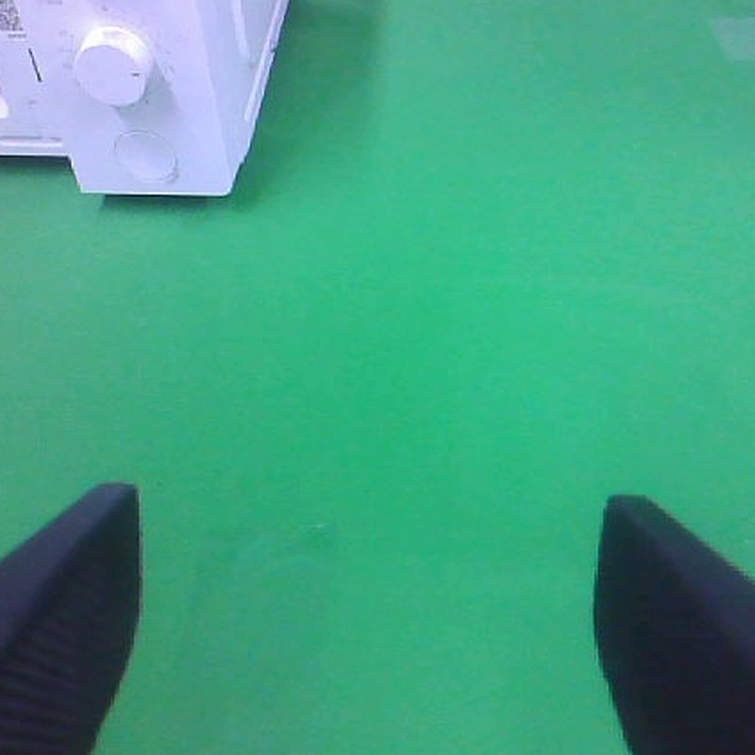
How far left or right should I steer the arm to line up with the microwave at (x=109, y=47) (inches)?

It's 4.9 in left.

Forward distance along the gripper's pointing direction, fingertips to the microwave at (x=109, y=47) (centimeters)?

35.9 cm.

